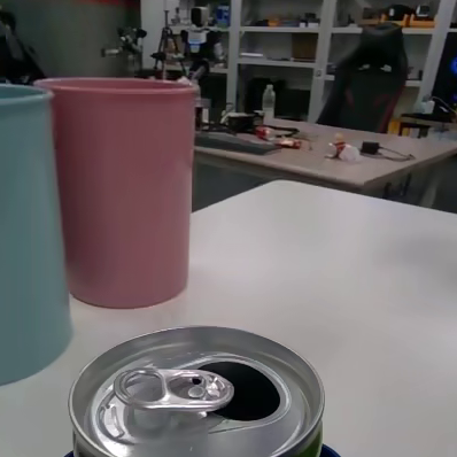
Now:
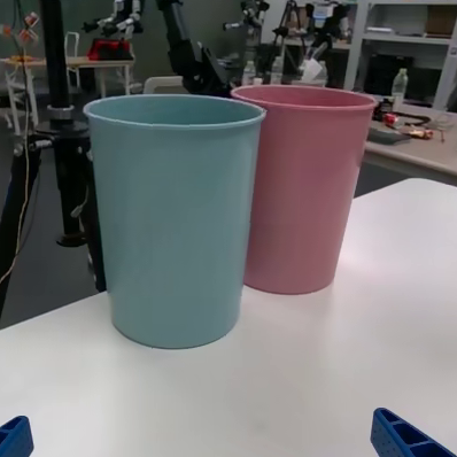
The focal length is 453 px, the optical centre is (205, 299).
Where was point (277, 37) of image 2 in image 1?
[157, 62]
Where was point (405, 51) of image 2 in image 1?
[277, 74]
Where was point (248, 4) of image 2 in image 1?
[125, 30]
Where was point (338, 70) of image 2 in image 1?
[220, 93]
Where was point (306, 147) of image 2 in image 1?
[119, 137]
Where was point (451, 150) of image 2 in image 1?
[318, 157]
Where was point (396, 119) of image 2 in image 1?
[268, 132]
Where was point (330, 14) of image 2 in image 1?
[203, 40]
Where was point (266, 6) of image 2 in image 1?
[144, 33]
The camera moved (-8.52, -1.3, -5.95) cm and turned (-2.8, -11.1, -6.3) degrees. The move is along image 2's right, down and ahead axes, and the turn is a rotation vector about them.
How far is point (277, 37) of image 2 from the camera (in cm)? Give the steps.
Same point in image 1: (157, 62)
Lens distortion: small
With the camera's turn undone = (157, 62) rotated by (2.8, 11.1, 6.3) degrees = (273, 33)
Disparity in x = 273 - 277 = -4 px, too small to triangulate
Depth ≈ 649.9 cm
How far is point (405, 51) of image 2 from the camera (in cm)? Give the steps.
Same point in image 1: (277, 74)
Lens distortion: small
With the camera's turn undone = (277, 74) rotated by (2.8, 11.1, 6.3) degrees = (403, 47)
Disparity in y = 47 - 51 = -4 px, too small to triangulate
Depth ≈ 638.0 cm
